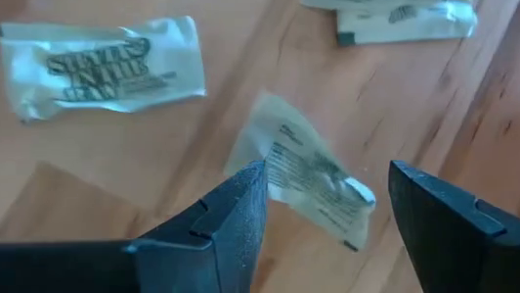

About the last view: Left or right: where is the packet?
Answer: left
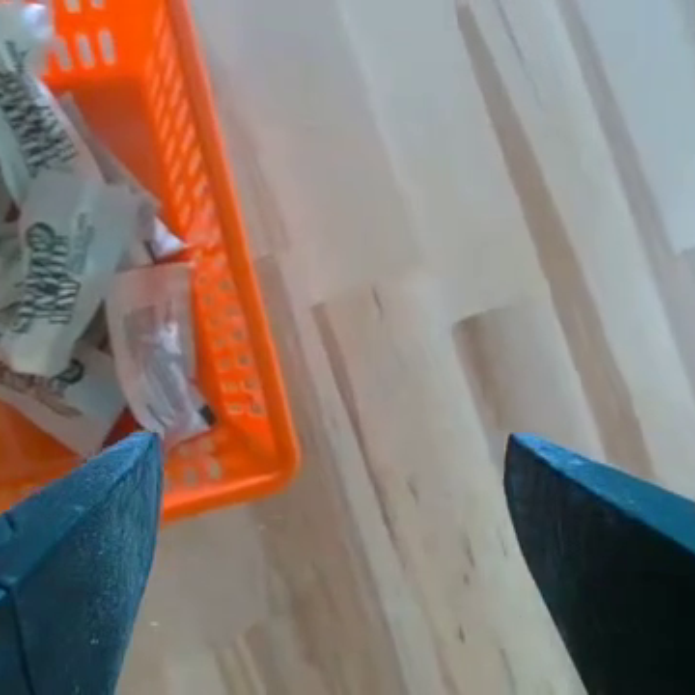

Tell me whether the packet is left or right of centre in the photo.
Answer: left
